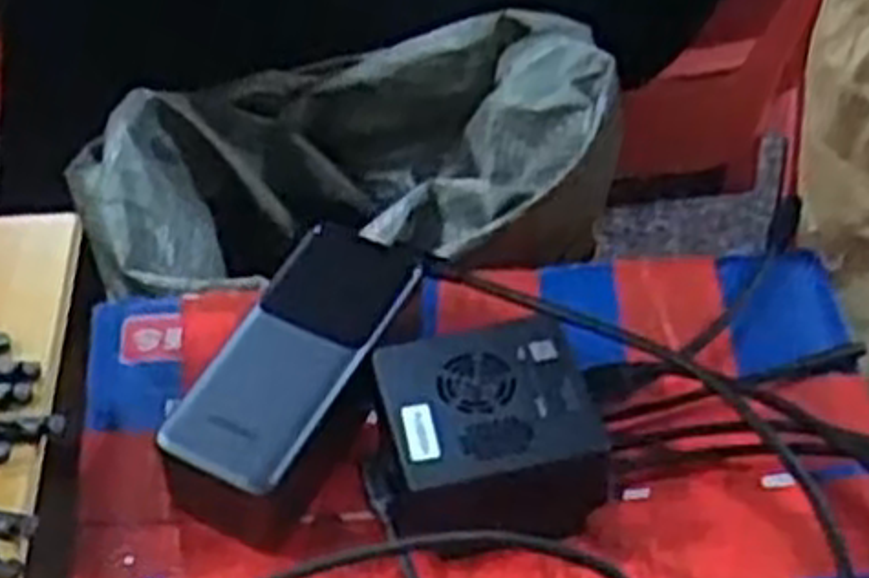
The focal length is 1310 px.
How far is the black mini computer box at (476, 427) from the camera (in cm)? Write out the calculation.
Edge pixels: (371, 477), (611, 477)
Physical size ≈ 9.4 cm
Size in pixels = 611 - 371 = 240 px
Distance = focal length × physical size / size in pixels = 1310 × 9.4 / 240 = 51.3 cm
